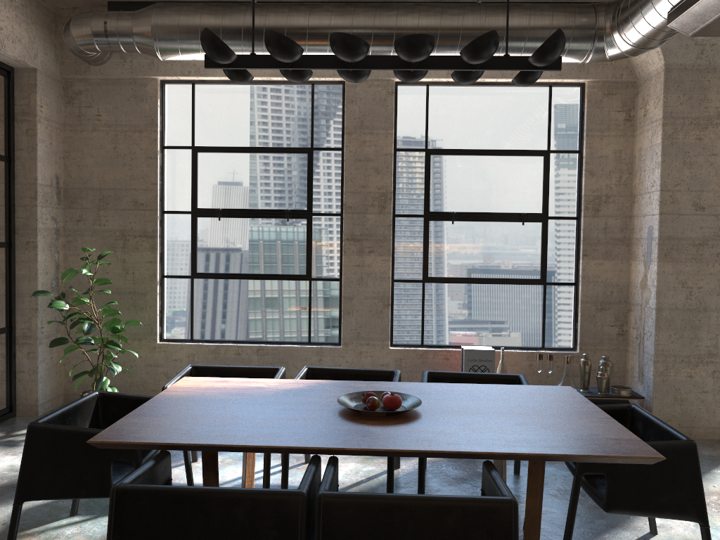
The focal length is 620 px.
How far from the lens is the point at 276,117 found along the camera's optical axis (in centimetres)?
598

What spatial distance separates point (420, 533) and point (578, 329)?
13.8 ft

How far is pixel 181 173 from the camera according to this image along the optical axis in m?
6.03

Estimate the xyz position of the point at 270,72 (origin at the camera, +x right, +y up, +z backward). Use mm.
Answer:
(-838, 1844, -5830)

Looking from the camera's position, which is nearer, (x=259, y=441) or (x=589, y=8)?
(x=259, y=441)

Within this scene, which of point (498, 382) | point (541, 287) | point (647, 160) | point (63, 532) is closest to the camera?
point (63, 532)

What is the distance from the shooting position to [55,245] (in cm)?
589

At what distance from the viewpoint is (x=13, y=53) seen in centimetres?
517

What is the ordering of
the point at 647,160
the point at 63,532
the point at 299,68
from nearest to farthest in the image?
the point at 299,68
the point at 63,532
the point at 647,160

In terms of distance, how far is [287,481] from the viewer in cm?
388

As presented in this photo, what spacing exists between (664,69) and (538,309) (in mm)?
2334

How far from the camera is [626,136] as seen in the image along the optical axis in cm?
579

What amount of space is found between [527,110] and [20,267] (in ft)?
16.0

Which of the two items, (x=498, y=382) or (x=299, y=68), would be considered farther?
(x=498, y=382)

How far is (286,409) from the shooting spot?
3183mm

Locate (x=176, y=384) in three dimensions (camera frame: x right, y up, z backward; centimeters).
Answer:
(-108, -68, -369)

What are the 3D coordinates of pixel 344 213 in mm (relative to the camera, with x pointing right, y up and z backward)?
(-150, 537, -5915)

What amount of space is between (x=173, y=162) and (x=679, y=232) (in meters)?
4.62

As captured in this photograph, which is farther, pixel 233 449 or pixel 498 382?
pixel 498 382

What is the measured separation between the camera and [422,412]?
3.17 metres

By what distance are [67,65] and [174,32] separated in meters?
1.42

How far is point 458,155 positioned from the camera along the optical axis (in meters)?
5.91

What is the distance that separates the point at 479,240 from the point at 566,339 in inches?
49.3
